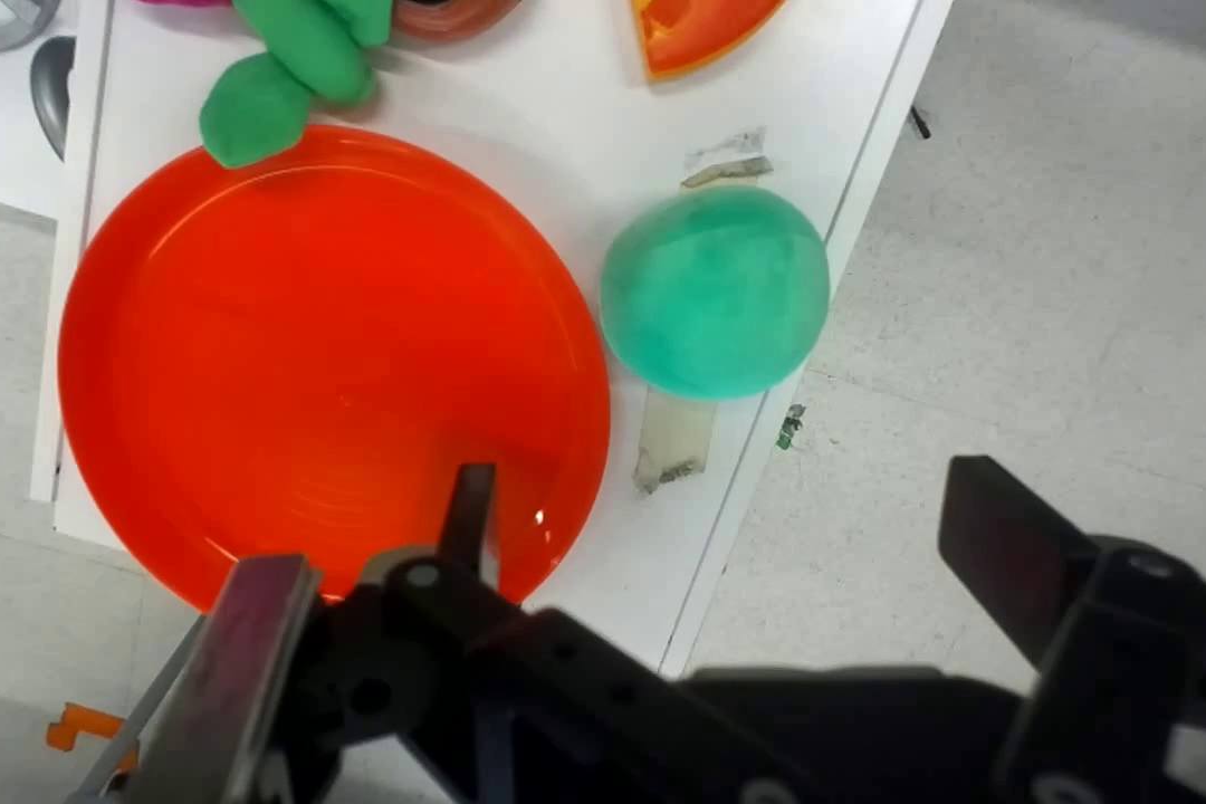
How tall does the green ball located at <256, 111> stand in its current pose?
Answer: 1.4 inches
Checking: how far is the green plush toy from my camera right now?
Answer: 9.4 inches
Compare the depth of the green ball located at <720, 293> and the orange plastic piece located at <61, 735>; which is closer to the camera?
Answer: the green ball
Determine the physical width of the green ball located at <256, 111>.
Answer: 1.3 inches
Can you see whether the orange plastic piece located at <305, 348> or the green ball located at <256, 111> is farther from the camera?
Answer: the orange plastic piece
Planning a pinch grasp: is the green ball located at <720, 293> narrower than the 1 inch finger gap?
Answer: nope
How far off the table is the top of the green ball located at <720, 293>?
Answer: 2.2 inches
